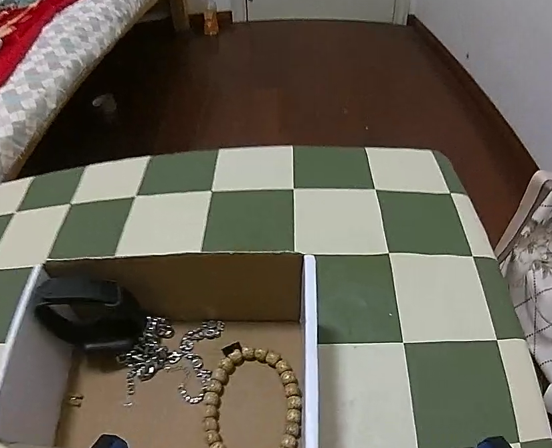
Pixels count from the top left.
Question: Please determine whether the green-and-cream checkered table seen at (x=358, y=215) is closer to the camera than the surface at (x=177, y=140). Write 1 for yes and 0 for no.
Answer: 1

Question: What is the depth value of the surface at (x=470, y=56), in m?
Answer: From the lens, the surface at (x=470, y=56) is about 1.398 m away.

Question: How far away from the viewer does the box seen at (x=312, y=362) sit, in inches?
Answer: From where the picture was taken, the box seen at (x=312, y=362) is about 7.2 in away.

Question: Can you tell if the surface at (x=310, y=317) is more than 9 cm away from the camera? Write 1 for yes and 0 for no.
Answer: 1

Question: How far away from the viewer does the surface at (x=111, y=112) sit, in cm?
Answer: The surface at (x=111, y=112) is at a depth of 140.5 cm.

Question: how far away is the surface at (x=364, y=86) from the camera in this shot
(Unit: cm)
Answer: In this image, the depth of the surface at (x=364, y=86) is roughly 145.4 cm.

